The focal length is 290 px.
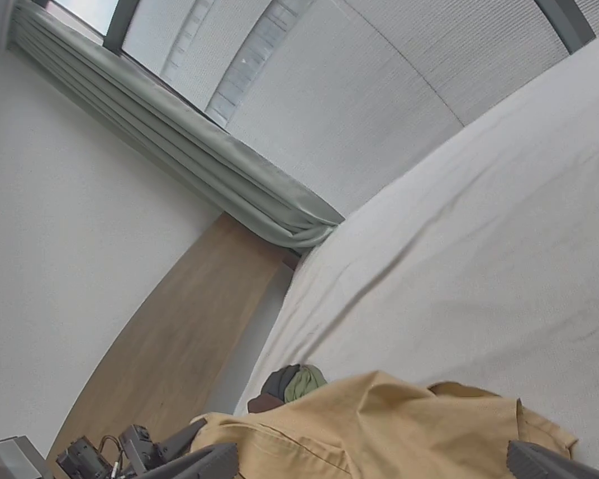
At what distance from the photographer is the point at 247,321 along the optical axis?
1228mm

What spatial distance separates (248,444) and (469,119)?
129.1 centimetres

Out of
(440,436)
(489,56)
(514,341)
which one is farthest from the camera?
(489,56)

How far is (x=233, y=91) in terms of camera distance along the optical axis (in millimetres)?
1348

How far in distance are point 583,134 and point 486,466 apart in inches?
23.07

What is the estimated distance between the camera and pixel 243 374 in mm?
1088

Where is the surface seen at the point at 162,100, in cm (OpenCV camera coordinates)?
(-65.5, -65.7, 132.0)

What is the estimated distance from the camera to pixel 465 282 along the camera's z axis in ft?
1.329

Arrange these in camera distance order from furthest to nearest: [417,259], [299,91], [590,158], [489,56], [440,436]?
[299,91] → [489,56] → [417,259] → [590,158] → [440,436]

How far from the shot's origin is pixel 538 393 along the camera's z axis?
0.630 ft

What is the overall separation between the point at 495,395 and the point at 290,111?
4.409ft

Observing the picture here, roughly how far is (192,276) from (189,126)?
0.677 m

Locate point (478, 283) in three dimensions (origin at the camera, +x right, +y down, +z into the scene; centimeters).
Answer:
(26.7, 5.9, 37.7)

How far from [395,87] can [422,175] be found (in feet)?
1.414

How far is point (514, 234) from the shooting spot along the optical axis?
14.79 inches

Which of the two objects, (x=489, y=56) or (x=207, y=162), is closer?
(x=489, y=56)

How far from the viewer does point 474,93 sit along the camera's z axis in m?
0.983

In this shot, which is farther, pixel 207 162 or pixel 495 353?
pixel 207 162

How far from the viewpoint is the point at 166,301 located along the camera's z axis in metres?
1.119

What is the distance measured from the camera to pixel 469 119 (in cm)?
103.8

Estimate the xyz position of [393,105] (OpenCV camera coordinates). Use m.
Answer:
(0.360, -0.571, 1.138)

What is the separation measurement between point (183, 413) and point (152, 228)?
0.812 metres

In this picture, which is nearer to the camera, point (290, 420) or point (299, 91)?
point (290, 420)
